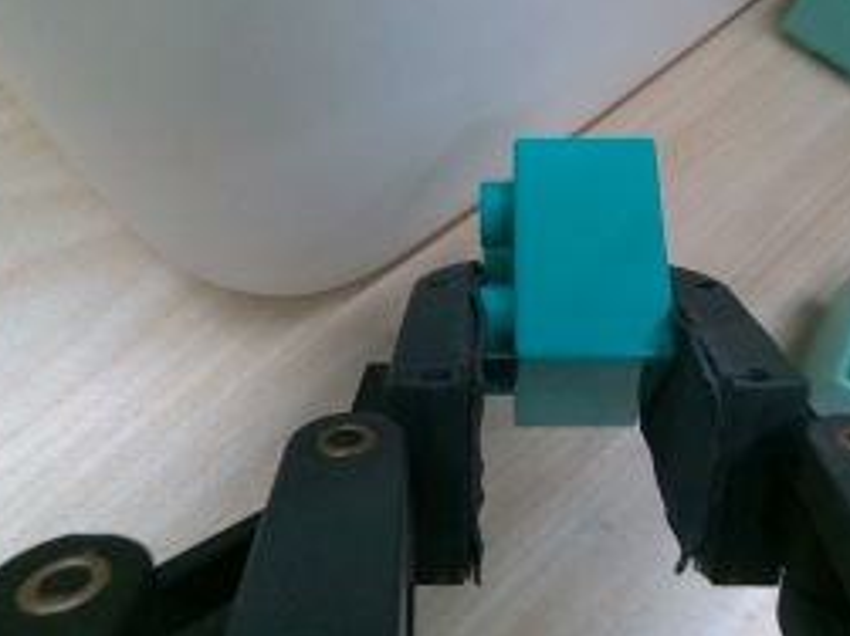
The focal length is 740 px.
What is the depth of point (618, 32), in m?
0.140
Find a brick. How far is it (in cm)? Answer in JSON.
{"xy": [584, 268], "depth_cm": 8.2}
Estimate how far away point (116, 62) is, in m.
0.084
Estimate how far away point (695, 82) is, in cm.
18.6
